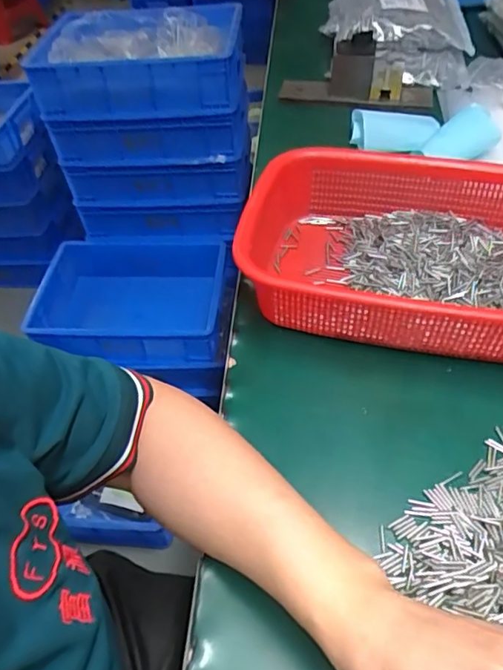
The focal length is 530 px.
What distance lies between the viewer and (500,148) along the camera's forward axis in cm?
63.6

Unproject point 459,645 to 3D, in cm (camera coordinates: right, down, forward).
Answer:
(8.3, 12.5, 21.2)

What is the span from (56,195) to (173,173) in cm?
55.1

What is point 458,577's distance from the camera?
31.6cm

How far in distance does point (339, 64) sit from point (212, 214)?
54.3cm

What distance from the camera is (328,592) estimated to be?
25.3 cm

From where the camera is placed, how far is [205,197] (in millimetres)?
1188

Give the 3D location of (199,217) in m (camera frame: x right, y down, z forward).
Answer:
(-0.121, -0.274, 1.223)

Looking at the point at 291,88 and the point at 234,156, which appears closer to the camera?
the point at 291,88

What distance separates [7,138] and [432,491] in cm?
134.8

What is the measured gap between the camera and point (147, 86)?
1026 millimetres

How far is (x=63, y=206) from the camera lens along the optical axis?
154.5cm

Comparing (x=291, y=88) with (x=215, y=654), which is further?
(x=291, y=88)

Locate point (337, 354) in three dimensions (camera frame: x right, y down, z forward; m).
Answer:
(0.072, 0.016, 0.442)

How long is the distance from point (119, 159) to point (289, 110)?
18.87 inches

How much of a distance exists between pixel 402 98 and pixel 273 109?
186 mm

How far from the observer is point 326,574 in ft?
0.855

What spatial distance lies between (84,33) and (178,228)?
45.3 centimetres

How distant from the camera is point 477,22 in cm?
91.1

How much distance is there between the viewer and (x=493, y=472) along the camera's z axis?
366 millimetres

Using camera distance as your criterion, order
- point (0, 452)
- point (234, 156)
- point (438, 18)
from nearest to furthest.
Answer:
point (0, 452)
point (438, 18)
point (234, 156)

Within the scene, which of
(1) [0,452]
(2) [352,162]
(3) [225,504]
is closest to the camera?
(1) [0,452]

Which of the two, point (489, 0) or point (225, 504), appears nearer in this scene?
point (225, 504)
